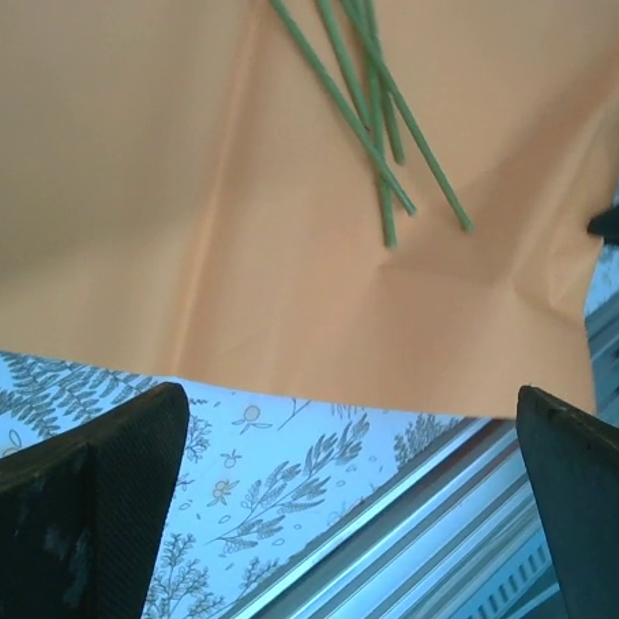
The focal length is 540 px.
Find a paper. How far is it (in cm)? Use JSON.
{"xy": [146, 198], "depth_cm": 24.7}
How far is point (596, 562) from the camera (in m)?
0.099
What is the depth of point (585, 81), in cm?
38.6
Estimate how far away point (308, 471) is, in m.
0.305
